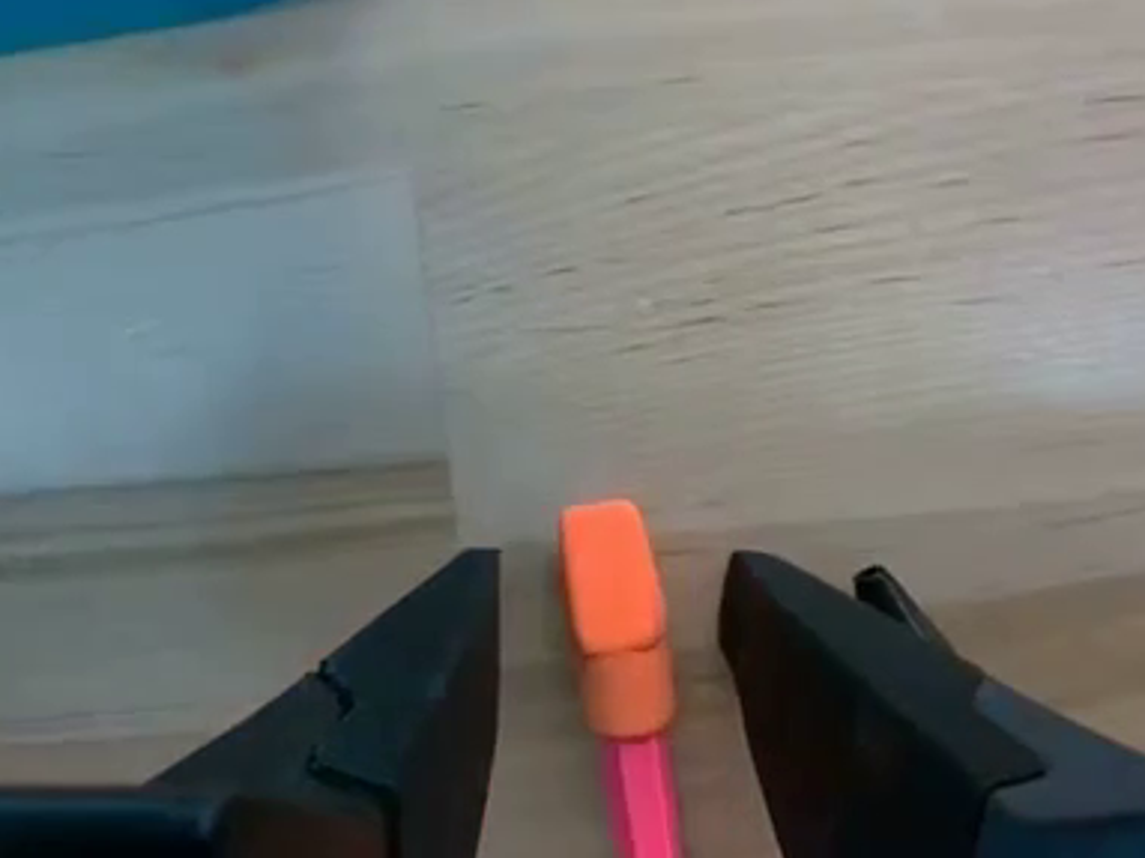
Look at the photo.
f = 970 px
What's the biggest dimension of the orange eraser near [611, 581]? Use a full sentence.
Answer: The true length of the orange eraser near [611, 581], not its pixel size, is 0.6 inches.
